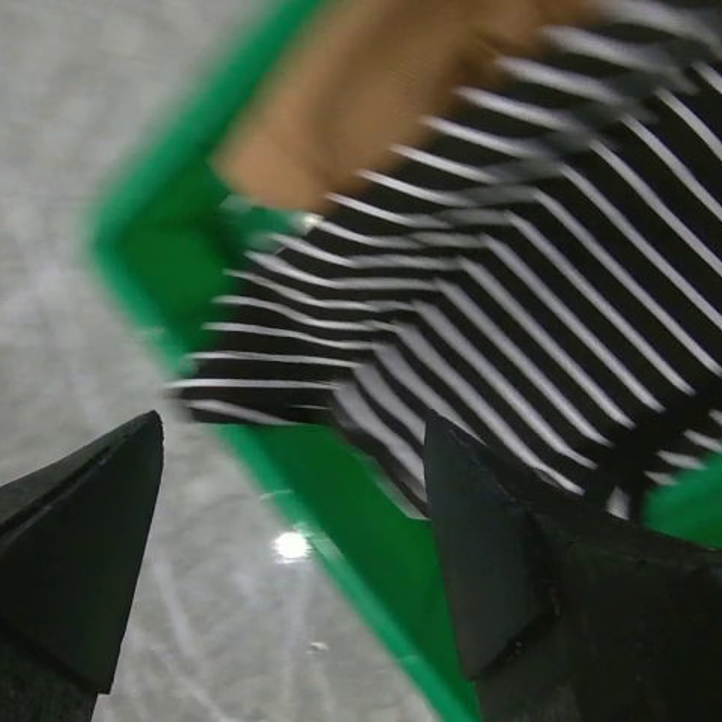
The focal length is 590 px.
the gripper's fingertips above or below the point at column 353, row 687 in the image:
above
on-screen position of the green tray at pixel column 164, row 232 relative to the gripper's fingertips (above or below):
above
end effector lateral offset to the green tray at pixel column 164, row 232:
2in left
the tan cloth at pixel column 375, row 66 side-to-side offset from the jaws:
1in right
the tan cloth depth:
7in
